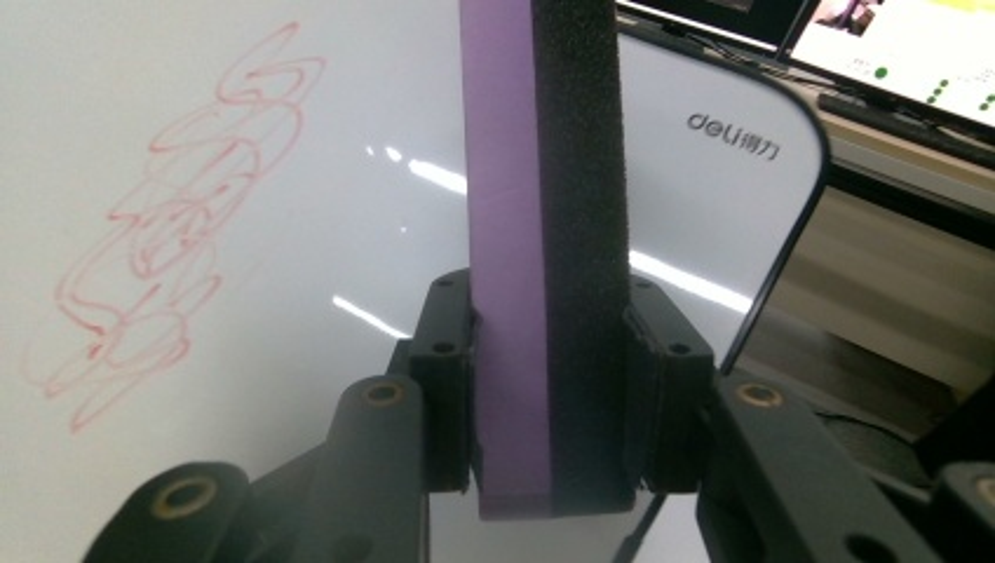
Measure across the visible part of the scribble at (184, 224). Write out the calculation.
Real size ≈ 16.2 cm
Edge pixels: (73, 393), (294, 58)
Apparent size = √((294 - 73)² + (393 - 58)²) = 401 px
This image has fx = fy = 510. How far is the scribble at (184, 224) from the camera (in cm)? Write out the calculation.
Distance from the camera = focal length · real size / apparent size = 510 · 16.2 / 401 = 20.6 cm
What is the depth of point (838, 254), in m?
1.24
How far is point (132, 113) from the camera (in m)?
0.22
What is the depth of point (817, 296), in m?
1.31
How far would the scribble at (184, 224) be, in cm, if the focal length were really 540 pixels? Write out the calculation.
Distance from the camera = focal length · real size / apparent size = 540 · 16.2 / 401 = 21.8 cm
